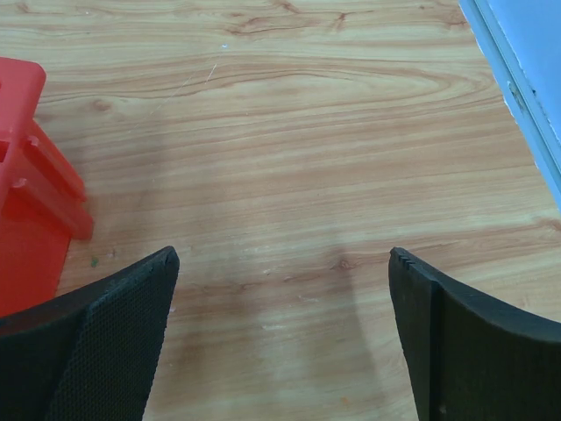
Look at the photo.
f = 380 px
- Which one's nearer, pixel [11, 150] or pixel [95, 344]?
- Closer: pixel [95, 344]
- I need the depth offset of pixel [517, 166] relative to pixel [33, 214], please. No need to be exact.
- 9 cm.
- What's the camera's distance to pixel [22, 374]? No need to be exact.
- It's about 7 cm away.
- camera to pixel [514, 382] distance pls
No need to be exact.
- Maybe 6 cm.
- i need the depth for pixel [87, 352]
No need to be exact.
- It's roughly 9 cm from the lens.
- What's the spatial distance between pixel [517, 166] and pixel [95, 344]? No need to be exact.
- Best guess: 25 cm.
